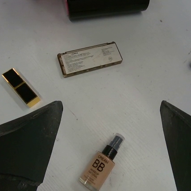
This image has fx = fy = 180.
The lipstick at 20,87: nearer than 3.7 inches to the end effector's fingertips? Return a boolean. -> false
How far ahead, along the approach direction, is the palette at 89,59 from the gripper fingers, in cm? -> ~19.2 centimetres
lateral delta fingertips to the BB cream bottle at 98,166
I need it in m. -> 0.025 metres left
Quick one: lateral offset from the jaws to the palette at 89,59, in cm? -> 5.4 centimetres left
